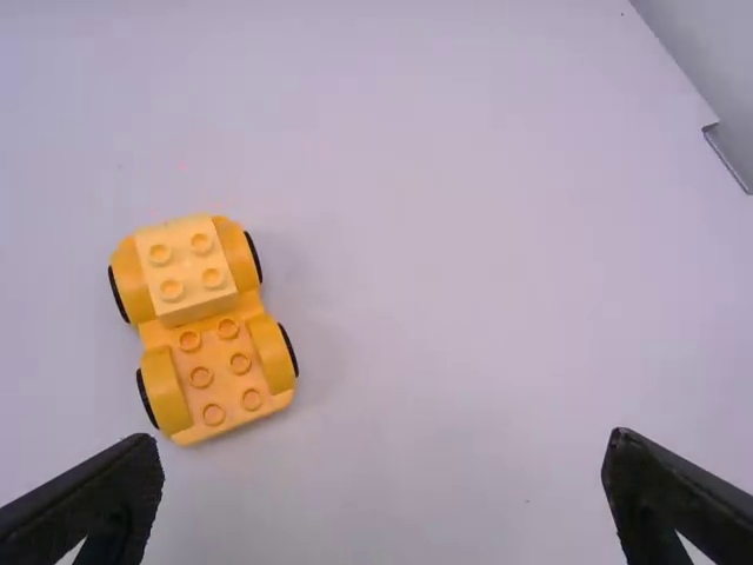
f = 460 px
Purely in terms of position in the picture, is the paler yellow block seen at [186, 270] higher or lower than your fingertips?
Higher.

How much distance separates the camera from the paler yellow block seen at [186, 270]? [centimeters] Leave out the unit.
18.3

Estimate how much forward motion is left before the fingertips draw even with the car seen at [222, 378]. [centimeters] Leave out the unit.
8.4

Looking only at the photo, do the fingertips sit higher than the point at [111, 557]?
Yes.

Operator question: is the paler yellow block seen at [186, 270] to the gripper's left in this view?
Yes.

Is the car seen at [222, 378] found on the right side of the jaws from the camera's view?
No.

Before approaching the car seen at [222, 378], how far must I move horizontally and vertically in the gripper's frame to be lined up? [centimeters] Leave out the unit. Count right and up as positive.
[-6.5, -4.3]

